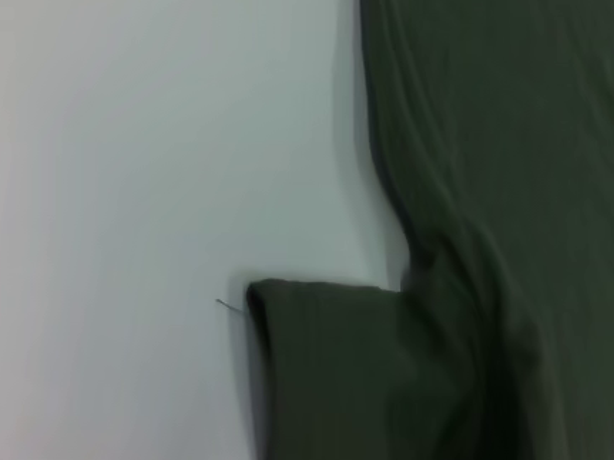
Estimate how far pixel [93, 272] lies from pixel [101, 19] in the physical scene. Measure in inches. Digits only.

3.2

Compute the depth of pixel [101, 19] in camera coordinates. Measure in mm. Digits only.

248

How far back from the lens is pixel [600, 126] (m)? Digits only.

0.484

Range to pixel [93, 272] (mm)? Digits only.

210

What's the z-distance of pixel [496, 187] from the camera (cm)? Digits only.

37.3

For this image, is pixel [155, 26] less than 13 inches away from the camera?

yes

